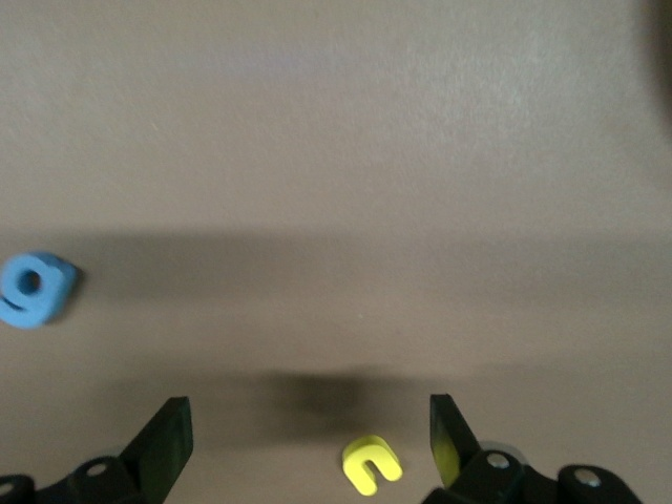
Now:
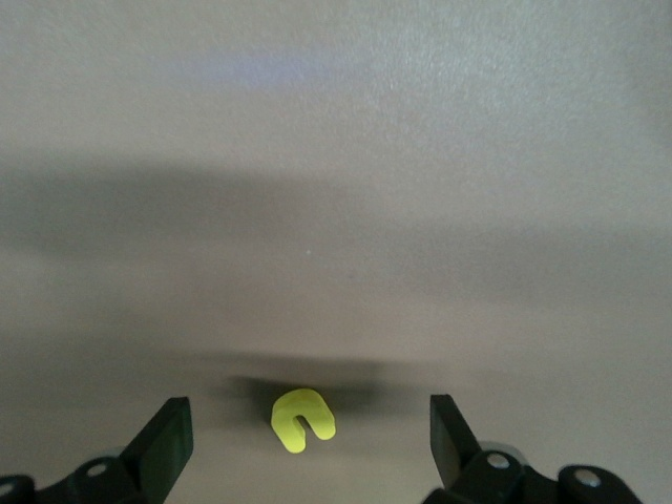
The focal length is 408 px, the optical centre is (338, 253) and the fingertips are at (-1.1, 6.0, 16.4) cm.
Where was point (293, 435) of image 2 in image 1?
[364, 479]
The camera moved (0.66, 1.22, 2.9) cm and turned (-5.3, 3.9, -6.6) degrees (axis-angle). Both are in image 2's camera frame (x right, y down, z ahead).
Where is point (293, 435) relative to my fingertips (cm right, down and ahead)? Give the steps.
Match in image 1: (364, 479)
Lens distortion: small
Without the rotation = (364, 479) rotated by (5.3, -3.9, 6.6) degrees = (313, 432)
Parallax in x = 313 - 293 = 20 px
Pixels from centre = 313 - 338 = -25 px
Depth = (focal length × move right - pixels from centre × move ahead) / parallax = (408 × 0.66 - (-25) × 2.9) / 20 = (269.28 - (-72.5)) / 20 = 341.78 / 20 = 17.1 cm
Right of the camera = (x - centre x) × depth / focal length = (293 - 338) × 17.1 / 408 = -1.9 cm
Down from the camera = (y - centre y) × depth / focal length = (435 - 253) × 17.1 / 408 = 7.6 cm
From the fingertips = (right, down, depth) - fingertips = (-1.9, 7.6, 17.1) - (-1.1, 6.0, 16.4) = (-0.8, 1.6, 0.7) cm
Between the fingers? maybe
